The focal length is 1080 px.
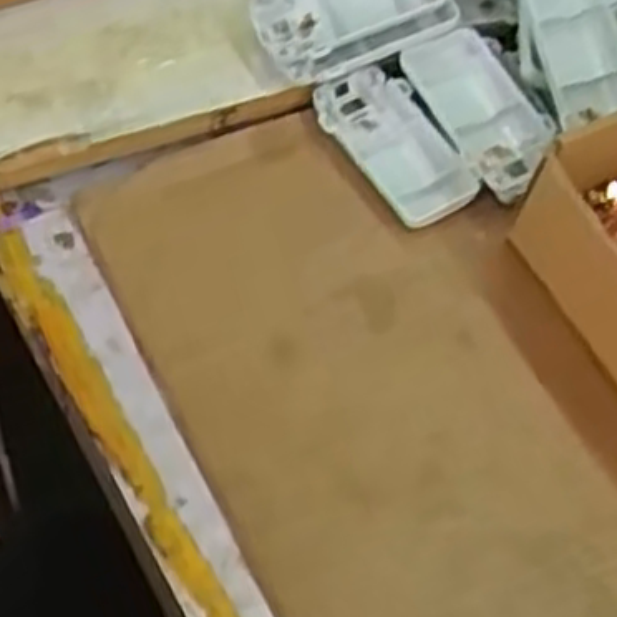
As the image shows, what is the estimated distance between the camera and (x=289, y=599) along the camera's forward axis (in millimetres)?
437

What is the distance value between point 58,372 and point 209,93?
16.2cm

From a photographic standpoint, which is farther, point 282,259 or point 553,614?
point 282,259

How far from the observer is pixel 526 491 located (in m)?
0.473

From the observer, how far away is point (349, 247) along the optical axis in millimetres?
524

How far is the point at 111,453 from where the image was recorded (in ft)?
1.507

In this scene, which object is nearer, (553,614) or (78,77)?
(553,614)

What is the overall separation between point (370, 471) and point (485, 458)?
0.053 meters

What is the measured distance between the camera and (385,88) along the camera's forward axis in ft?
1.863

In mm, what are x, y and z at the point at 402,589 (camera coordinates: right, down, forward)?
(39, 116, 441)

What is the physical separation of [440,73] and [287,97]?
79mm

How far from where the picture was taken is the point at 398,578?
44.5 centimetres

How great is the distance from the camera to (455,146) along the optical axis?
550mm

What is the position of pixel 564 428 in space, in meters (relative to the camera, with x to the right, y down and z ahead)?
(0.116, 0.055, 0.493)

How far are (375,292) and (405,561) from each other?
13.2cm

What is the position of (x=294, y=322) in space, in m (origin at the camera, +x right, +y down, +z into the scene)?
(-0.007, 0.007, 0.503)

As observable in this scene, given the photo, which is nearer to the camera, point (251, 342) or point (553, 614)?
point (553, 614)

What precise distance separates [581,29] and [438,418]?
0.696ft

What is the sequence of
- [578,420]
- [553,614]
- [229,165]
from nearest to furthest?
1. [553,614]
2. [578,420]
3. [229,165]

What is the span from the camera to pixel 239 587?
0.438m

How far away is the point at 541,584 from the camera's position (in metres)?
0.450

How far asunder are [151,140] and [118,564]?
253 mm

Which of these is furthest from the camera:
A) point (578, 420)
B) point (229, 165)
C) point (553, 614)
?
point (229, 165)
